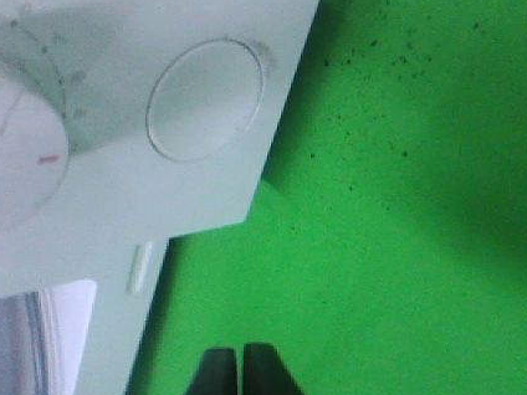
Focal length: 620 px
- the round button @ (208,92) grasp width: 3.4 centimetres.
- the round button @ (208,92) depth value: 15.6 centimetres.
